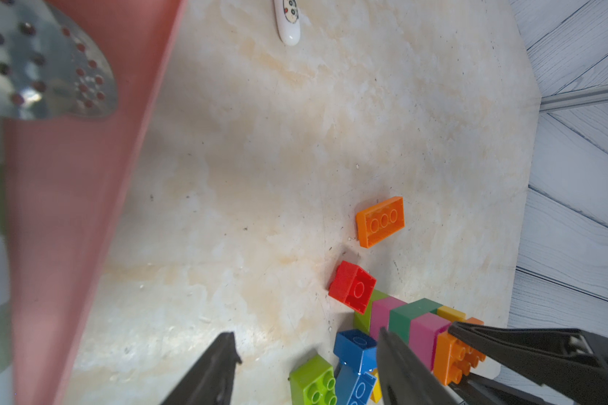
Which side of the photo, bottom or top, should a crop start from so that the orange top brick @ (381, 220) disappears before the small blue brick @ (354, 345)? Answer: Top.
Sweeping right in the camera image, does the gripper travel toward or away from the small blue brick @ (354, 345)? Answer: Toward.
